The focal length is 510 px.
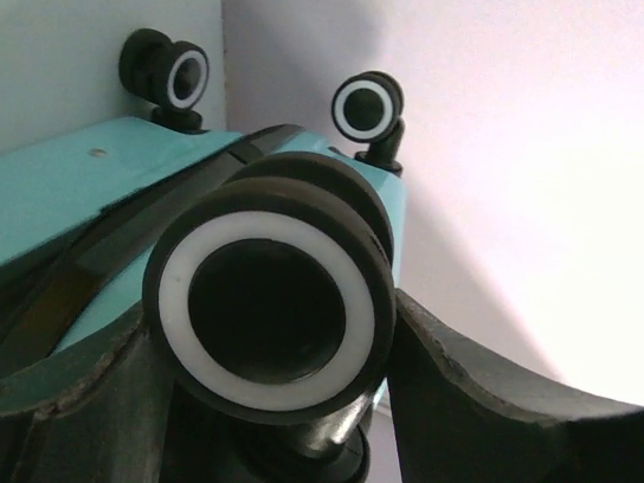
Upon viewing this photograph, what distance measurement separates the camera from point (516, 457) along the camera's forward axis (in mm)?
57

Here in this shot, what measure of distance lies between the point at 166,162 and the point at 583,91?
1.167 feet

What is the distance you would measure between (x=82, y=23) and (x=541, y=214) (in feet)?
1.546

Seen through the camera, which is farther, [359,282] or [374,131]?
[374,131]

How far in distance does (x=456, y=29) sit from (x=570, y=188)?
20.0 cm

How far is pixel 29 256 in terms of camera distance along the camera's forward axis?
223 millimetres

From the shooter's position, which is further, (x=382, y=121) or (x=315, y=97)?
(x=315, y=97)

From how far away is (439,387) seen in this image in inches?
3.35

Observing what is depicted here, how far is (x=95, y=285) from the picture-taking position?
0.214 m

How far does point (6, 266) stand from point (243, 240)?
0.170 m

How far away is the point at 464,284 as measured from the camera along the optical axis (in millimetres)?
681

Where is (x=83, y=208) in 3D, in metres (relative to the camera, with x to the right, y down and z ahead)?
(-0.129, -0.018, 0.266)

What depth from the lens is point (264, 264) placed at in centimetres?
9.9

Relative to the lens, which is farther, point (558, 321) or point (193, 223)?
point (558, 321)

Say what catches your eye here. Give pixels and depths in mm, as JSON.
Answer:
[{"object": "black wheel", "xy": [270, 302], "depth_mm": 101}]

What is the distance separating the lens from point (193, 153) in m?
0.363

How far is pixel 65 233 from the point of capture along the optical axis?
0.244 meters

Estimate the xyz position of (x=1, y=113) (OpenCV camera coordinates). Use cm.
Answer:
(-19.7, -7.9, 29.8)
